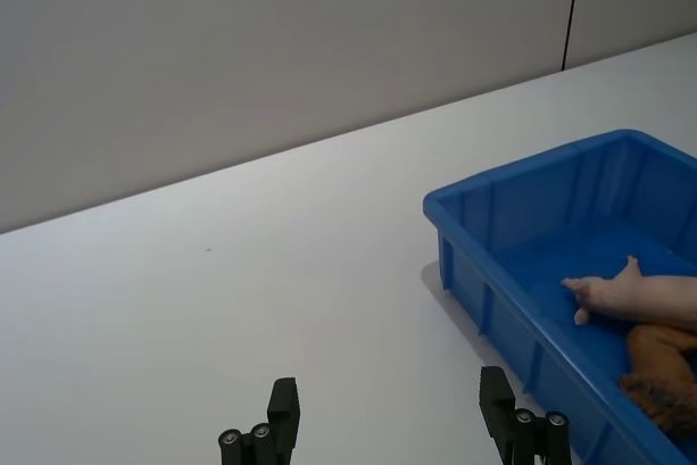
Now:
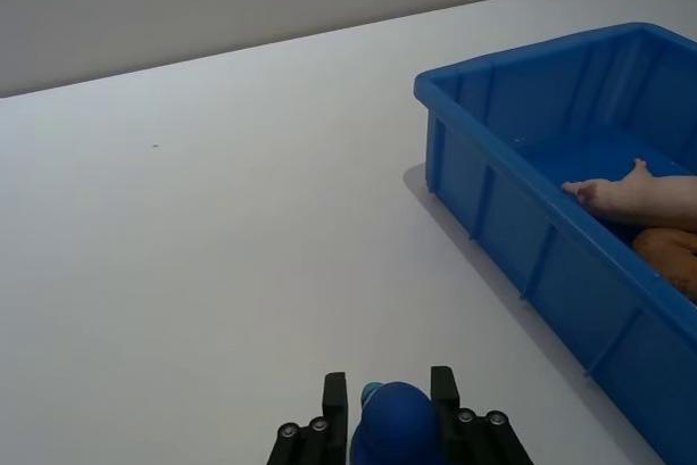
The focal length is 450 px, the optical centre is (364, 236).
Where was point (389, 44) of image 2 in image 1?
[408, 138]
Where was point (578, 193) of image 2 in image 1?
[575, 291]
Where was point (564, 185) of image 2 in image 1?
[564, 281]
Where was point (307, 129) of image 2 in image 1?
[336, 227]
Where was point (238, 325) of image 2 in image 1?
hidden
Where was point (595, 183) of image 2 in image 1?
[589, 282]
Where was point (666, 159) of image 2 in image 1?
[664, 249]
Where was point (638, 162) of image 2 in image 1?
[630, 259]
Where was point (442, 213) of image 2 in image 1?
[455, 307]
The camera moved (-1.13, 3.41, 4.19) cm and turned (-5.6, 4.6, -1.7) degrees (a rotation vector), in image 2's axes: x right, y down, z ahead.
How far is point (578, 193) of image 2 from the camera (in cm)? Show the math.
In image 1: (575, 291)
Lens distortion: small
Without the rotation = (575, 291) rotated by (5.6, -4.6, 1.7) degrees = (530, 251)
Shift in y = 251 − 193 = 58 px
Pixels from centre = 251 − 236 = 15 px
Depth = (focal length × move down − pixels from centre × move ahead) ÷ shift = (450 × 3.41 − 15 × 4.19) ÷ 58 = (1534.5 − 62.85) ÷ 58 = 1471.65 ÷ 58 = 25.4 cm
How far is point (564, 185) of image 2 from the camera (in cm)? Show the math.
In image 1: (564, 281)
Lens distortion: small
Without the rotation = (564, 281) rotated by (5.6, -4.6, 1.7) degrees = (520, 241)
Shift in y = 241 − 185 = 56 px
Pixels from centre = 241 − 236 = 5 px
Depth = (focal length × move down − pixels from centre × move ahead) ÷ shift = (450 × 3.41 − 5 × 4.19) ÷ 56 = (1534.5 − 20.95) ÷ 56 = 1513.55 ÷ 56 = 27.0 cm
